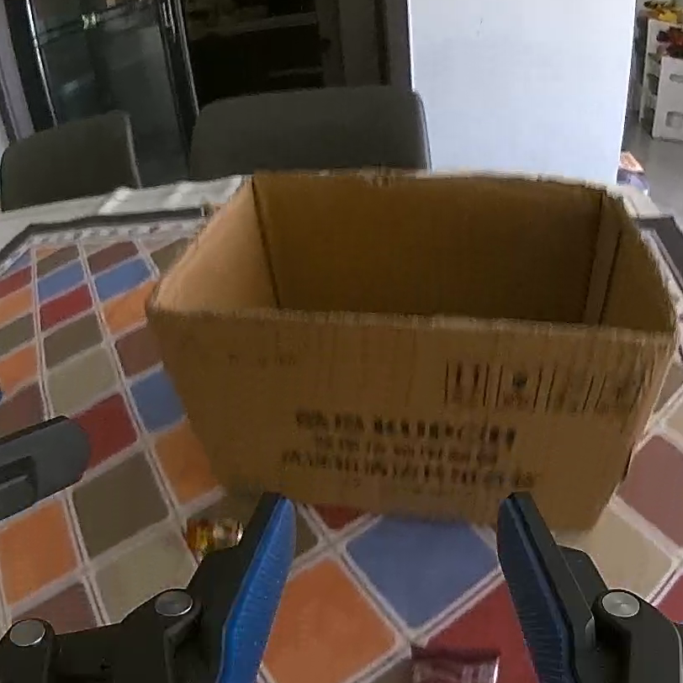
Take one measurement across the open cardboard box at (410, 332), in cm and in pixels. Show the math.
Physical size: about 20.2 cm
Opposite edges: (390, 514), (428, 173)
Apparent size = sqrt((428 - 390)^2 + (514 - 173)^2) = 343 px
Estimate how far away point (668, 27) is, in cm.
263.9
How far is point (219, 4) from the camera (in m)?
2.787
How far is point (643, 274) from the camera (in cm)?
22.9
